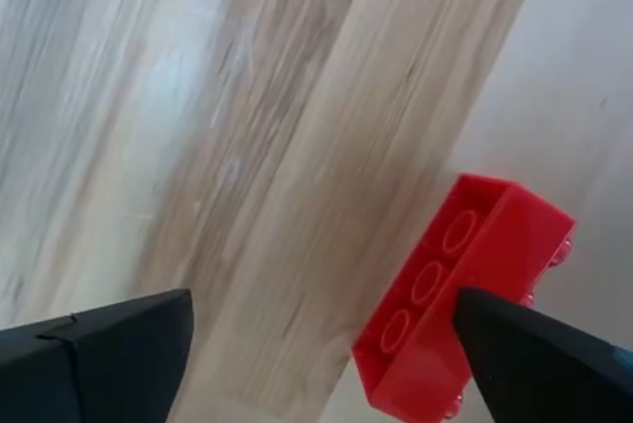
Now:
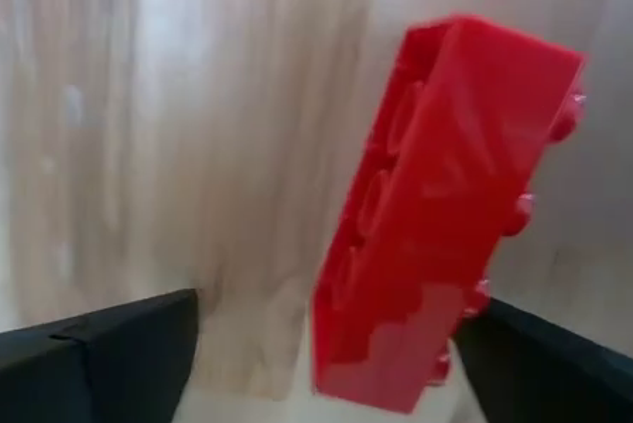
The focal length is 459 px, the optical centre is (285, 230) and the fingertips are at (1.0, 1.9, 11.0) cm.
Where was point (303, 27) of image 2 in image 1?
[402, 161]
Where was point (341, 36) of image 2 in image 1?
[424, 173]
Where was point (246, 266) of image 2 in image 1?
[316, 312]
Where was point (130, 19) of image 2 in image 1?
[293, 127]
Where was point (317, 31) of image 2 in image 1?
[410, 167]
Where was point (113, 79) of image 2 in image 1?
[268, 159]
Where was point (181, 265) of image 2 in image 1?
[268, 300]
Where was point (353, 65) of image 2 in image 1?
[428, 193]
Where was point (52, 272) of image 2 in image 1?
[167, 283]
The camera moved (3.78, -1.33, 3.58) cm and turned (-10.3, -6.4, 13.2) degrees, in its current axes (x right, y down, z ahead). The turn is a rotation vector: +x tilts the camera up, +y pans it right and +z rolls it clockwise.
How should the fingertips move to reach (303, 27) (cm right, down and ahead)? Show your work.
In image 1: (402, 161)
Lens distortion: small
Corrected for the turn = (402, 161) rotated by (10.3, 6.4, -13.2) degrees = (435, 36)
Shift in x = 435 - 303 = 132 px
Pixels from centre = 435 - 285 = 150 px
Depth = (focal length * move right - pixels from centre * move ahead) / shift = (459 * 3.78 - 150 * 3.58) / 132 = (1735.02 - 537) / 132 = 1198.02 / 132 = 9.1 cm
Right of the camera = (x - centre x) * depth / focal length = (303 - 285) * 9.1 / 459 = 0.4 cm
Down from the camera = (y - centre y) * depth / focal length = (27 - 230) * 9.1 / 459 = -4.0 cm
From the fingertips = (right, down, depth) - fingertips = (0.4, -4.0, 9.1) - (1.0, 1.9, 11.0) = (-0.6, -5.9, -1.9) cm
Between the fingers? no
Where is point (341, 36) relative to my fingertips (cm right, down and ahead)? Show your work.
In image 1: (424, 173)
Lens distortion: small
Corrected for the turn = (424, 173) rotated by (10.3, 6.4, -13.2) degrees = (461, 43)
Shift in x = 461 - 341 = 120 px
Pixels from centre = 461 - 285 = 176 px
Depth = (focal length * move right - pixels from centre * move ahead) / shift = (459 * 3.78 - 176 * 3.58) / 120 = (1735.02 - 630.08) / 120 = 1104.94 / 120 = 9.2 cm
Right of the camera = (x - centre x) * depth / focal length = (341 - 285) * 9.2 / 459 = 1.1 cm
Down from the camera = (y - centre y) * depth / focal length = (36 - 230) * 9.2 / 459 = -3.9 cm
From the fingertips = (right, down, depth) - fingertips = (1.1, -3.9, 9.2) - (1.0, 1.9, 11.0) = (0.1, -5.8, -1.8) cm
Between the fingers? no
